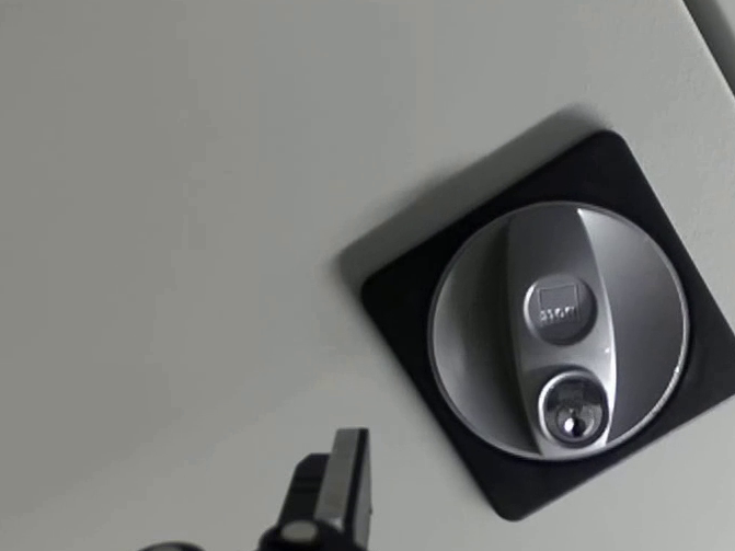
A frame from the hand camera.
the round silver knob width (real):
7.4 cm.
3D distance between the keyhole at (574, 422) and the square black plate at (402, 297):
6.0 cm.
